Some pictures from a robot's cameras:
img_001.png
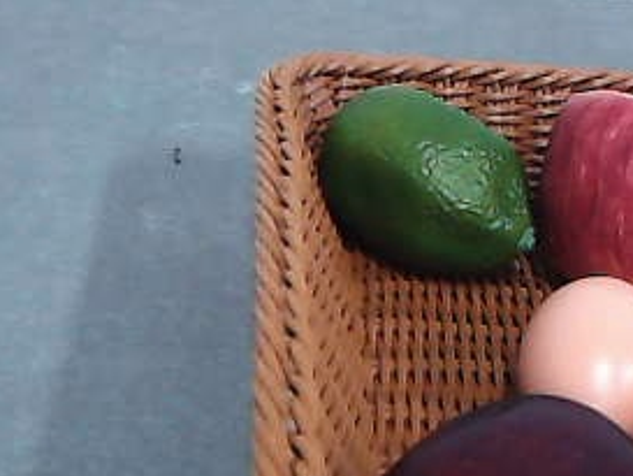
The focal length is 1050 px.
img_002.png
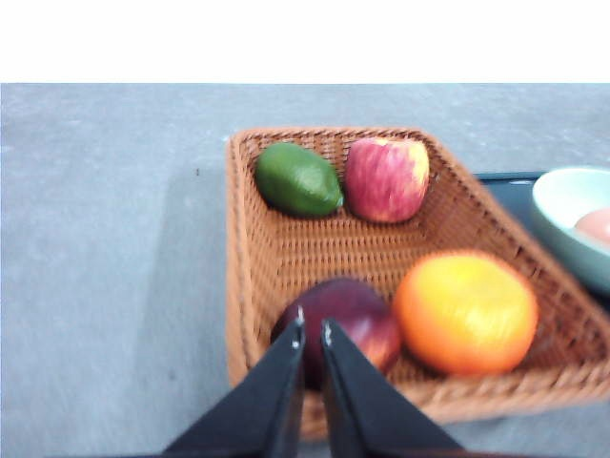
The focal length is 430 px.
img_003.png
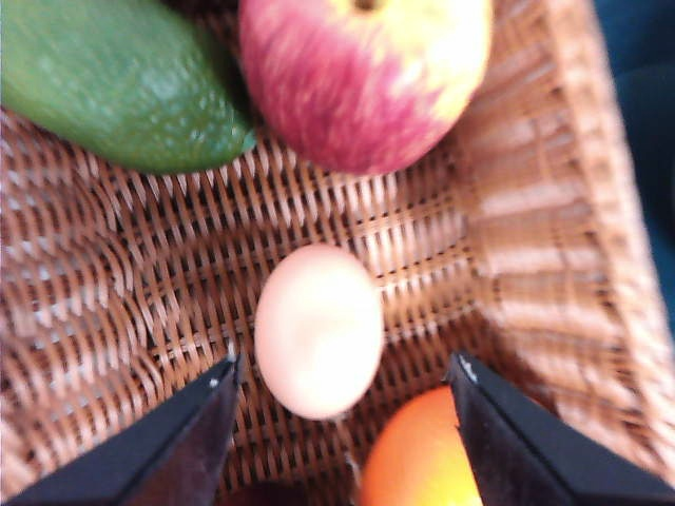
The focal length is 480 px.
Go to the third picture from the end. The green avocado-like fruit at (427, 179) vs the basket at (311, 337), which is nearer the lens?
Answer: The basket
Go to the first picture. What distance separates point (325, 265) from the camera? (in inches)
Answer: 12.7 inches
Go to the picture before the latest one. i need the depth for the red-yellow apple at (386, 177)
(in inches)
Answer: 13.4 inches
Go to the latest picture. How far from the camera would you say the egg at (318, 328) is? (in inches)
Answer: 5.8 inches
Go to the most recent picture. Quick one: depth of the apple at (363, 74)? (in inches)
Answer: 4.5 inches
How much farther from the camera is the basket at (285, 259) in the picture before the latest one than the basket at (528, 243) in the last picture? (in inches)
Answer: 6.7 inches
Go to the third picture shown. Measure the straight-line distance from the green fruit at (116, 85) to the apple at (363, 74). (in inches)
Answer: 2.7 inches
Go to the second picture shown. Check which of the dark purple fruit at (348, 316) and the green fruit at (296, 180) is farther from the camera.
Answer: The green fruit
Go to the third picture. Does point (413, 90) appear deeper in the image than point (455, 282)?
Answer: Nope
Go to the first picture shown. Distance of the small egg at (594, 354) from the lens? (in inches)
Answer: 11.1 inches
